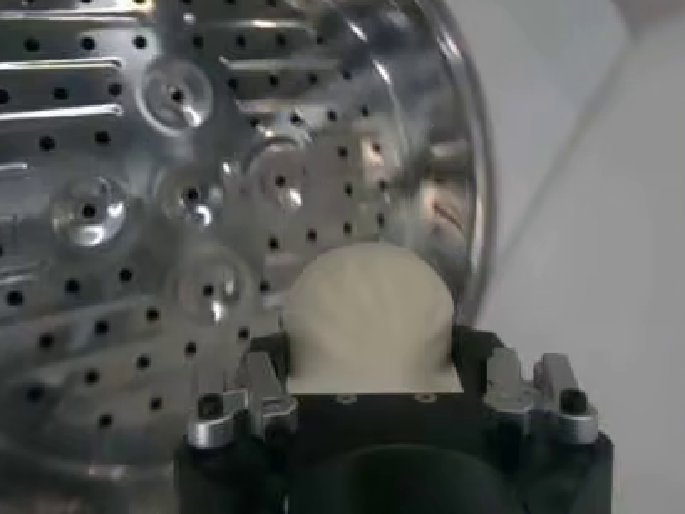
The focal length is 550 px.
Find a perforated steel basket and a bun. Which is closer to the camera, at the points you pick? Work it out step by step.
Perforated steel basket: pixel (128, 183), depth ≈ 27.8 cm
Bun: pixel (365, 320), depth ≈ 22.7 cm
Comparison: 22.7 < 27.8
Closer: bun
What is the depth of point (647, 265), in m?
0.481
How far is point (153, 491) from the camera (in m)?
0.272
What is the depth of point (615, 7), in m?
0.693
